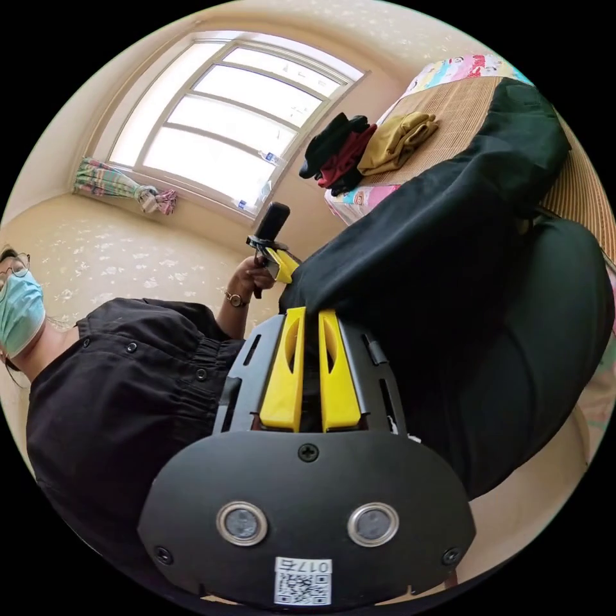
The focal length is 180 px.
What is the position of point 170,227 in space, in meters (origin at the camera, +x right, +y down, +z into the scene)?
(-1.072, -0.683, 1.065)

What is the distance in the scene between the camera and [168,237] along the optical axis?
0.957 metres

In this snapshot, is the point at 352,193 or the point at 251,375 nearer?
the point at 251,375

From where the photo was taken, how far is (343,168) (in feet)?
1.757

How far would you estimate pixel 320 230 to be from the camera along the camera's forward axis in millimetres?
1385

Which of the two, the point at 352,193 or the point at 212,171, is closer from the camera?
the point at 352,193

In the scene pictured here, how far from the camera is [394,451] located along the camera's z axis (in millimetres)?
43

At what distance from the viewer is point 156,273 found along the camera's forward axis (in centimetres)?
67.1

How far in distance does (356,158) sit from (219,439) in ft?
2.689

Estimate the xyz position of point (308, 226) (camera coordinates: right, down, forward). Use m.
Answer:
(0.006, -0.714, 1.359)

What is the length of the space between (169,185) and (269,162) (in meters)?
0.825

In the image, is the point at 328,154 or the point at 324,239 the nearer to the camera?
the point at 328,154

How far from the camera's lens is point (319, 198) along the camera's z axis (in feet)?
4.082

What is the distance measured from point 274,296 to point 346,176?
780 millimetres

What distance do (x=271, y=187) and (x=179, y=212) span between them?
748 mm

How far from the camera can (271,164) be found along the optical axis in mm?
1137

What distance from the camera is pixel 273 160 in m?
1.100
